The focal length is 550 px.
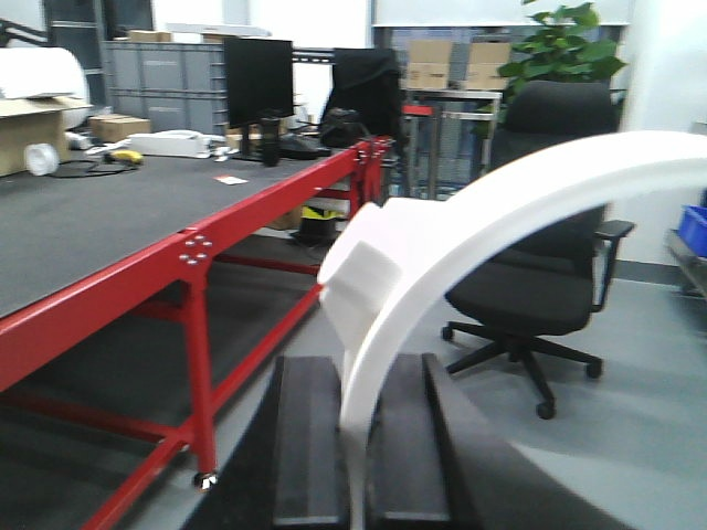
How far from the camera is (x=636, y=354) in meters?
2.266

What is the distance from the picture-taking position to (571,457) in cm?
171.1

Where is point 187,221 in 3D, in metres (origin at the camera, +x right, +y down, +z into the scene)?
(-0.425, -0.067, 1.410)

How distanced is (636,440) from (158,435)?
1501mm

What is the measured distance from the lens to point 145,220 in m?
1.418

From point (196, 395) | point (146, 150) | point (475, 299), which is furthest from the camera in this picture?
point (146, 150)

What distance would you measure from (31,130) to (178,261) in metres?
0.920

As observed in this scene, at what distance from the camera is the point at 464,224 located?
0.290 ft

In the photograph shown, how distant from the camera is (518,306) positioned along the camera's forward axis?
1.773m

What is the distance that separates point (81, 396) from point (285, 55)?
4.970 feet

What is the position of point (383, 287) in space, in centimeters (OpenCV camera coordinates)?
(0.5, 0.7, 9.6)

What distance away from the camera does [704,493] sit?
62.24 inches

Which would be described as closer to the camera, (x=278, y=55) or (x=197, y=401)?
(x=197, y=401)

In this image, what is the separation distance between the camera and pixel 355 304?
98 millimetres

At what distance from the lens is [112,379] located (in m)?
2.106

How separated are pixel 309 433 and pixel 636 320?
9.156 ft

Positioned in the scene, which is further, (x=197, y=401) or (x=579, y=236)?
(x=579, y=236)

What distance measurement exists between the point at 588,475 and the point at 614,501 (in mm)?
105

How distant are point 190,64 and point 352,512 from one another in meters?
2.732

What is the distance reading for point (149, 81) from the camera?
2.631 meters

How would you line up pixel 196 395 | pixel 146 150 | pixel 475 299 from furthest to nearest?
pixel 146 150 → pixel 475 299 → pixel 196 395

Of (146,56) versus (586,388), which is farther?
(146,56)

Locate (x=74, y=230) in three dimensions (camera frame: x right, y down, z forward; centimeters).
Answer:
(-67.3, -4.2, 133.4)
